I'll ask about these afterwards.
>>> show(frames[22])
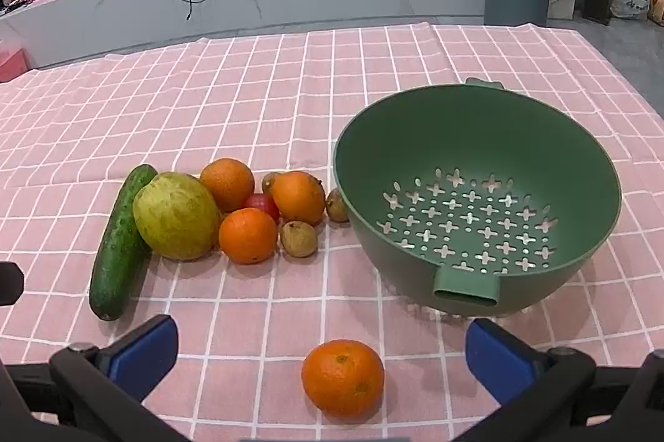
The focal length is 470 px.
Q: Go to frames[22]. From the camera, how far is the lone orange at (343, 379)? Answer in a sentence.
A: I'd estimate 24.1 cm.
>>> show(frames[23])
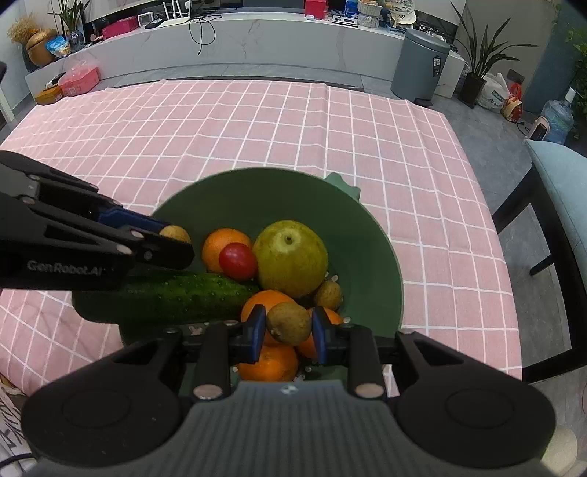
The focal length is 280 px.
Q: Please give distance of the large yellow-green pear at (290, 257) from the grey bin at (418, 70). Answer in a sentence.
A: It comes to 143.3 cm.
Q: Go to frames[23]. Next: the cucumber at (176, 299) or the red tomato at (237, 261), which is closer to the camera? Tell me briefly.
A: Looks like the cucumber.
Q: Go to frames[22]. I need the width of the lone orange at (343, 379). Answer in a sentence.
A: It's about 4.7 cm across.
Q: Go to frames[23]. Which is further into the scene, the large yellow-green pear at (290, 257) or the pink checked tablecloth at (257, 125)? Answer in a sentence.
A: The pink checked tablecloth is further away.
